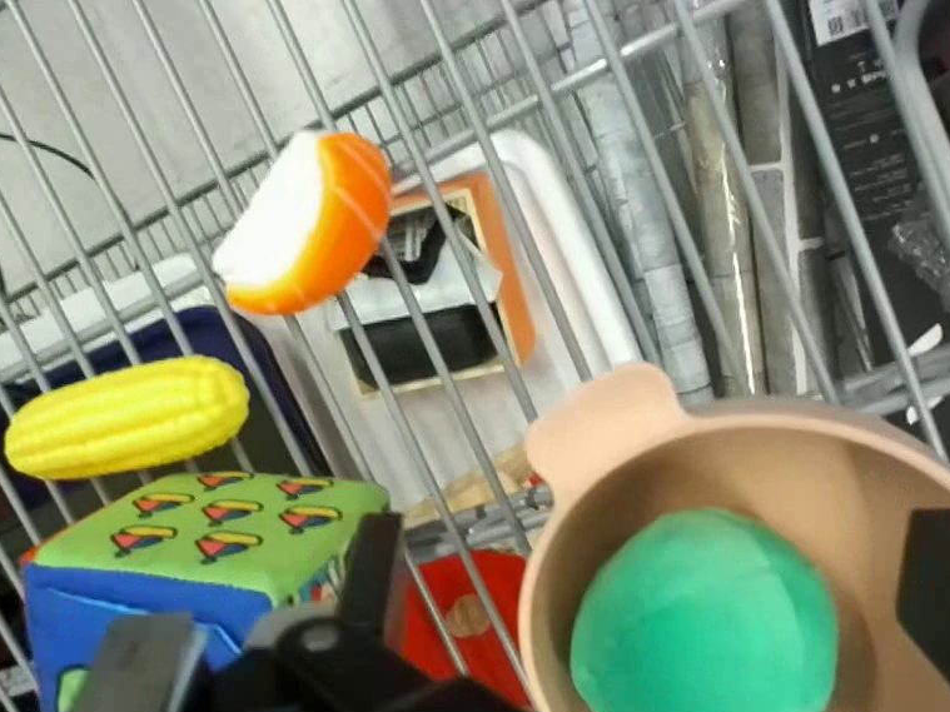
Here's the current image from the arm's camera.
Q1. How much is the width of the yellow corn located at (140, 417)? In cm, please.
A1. roughly 3.1 centimetres

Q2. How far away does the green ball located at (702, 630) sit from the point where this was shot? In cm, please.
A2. roughly 20.9 centimetres

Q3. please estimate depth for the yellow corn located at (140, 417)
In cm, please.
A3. roughly 27.4 centimetres

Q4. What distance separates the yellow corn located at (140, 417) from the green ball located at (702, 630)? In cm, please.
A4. roughly 17.4 centimetres

